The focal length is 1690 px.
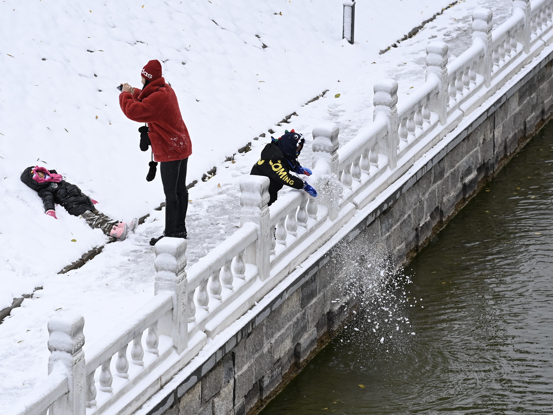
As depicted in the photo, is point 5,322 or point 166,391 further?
point 5,322

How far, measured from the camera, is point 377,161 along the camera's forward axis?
756 inches

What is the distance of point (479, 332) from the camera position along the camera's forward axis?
17.9 m

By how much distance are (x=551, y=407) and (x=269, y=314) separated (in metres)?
2.72

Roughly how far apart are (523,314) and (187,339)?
602cm

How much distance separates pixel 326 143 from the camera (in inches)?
674

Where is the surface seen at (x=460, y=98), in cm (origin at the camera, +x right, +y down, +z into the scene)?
(247, -146, 2262)

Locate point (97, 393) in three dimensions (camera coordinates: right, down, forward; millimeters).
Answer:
(-1259, 1309, 11886)

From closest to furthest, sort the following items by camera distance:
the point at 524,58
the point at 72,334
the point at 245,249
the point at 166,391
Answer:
the point at 72,334
the point at 166,391
the point at 245,249
the point at 524,58

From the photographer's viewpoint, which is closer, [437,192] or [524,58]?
[437,192]

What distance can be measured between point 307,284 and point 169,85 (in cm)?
244

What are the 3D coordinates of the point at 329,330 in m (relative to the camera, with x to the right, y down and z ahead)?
(0.57, 1.31, 18.01)

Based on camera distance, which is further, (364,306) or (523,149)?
(523,149)

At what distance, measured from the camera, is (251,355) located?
598 inches

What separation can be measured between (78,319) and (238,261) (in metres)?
4.15

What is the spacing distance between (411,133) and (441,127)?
3.15 feet

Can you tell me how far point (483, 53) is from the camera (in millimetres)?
23525

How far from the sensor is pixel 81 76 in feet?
74.9

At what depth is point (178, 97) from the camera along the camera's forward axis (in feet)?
79.1

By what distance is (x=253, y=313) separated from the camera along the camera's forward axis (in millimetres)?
14946

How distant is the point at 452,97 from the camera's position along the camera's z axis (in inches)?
879

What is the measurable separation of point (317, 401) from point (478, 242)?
6187mm

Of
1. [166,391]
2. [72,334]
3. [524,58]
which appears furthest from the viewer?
[524,58]
